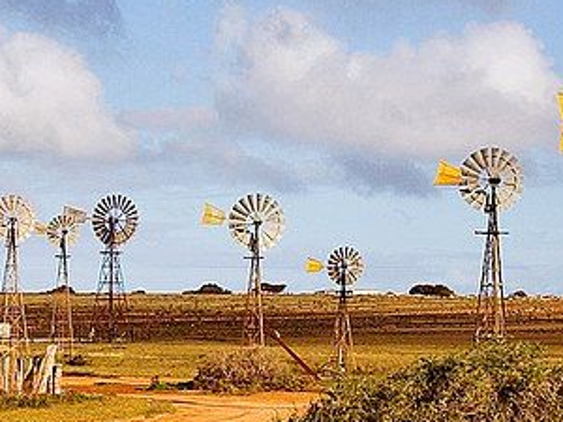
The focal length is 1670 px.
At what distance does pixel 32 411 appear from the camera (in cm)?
4107

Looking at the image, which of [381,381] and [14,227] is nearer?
[381,381]

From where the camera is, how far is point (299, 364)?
58540 mm

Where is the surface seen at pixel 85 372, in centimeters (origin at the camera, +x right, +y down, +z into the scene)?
(-768, 632, 6497)

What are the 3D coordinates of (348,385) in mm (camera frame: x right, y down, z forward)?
(1113, 2923, 27979)

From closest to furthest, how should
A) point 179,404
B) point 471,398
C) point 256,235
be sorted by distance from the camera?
point 471,398 < point 179,404 < point 256,235

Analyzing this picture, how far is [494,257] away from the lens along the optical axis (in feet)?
183

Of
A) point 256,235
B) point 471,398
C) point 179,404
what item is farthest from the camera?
point 256,235

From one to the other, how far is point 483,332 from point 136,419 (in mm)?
18368

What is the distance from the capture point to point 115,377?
60.9 m

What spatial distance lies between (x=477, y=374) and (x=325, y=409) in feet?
8.29

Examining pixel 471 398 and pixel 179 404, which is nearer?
pixel 471 398

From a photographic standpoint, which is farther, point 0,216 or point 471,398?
point 0,216

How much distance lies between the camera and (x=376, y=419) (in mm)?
26757

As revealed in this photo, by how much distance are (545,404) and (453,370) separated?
66.9 inches

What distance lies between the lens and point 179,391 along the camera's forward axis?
52074 mm

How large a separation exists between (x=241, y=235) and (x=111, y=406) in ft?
69.2

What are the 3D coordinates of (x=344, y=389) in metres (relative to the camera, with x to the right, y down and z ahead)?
(1.05, 2.97, 27.86)

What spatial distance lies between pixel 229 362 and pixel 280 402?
532 cm

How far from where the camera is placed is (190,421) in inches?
1570

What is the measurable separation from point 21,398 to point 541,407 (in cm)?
2011

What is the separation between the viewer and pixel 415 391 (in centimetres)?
2721

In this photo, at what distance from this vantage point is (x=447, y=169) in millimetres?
56055
